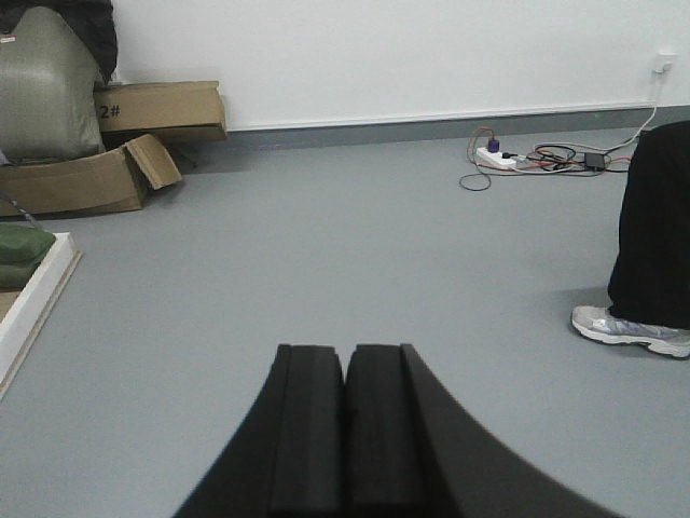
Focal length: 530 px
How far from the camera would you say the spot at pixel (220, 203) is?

Approximately 218.4 centimeters.

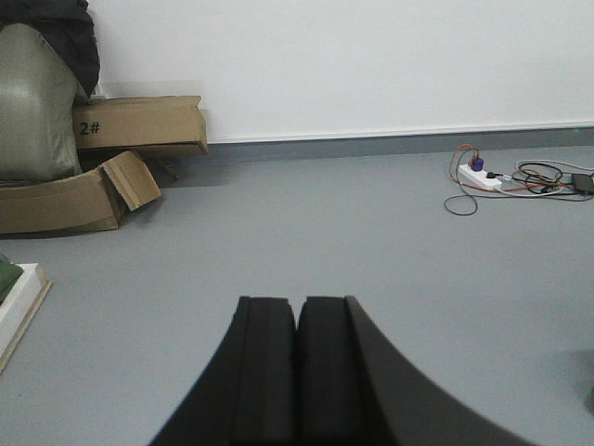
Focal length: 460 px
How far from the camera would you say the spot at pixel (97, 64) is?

Approximately 190.0 centimeters.

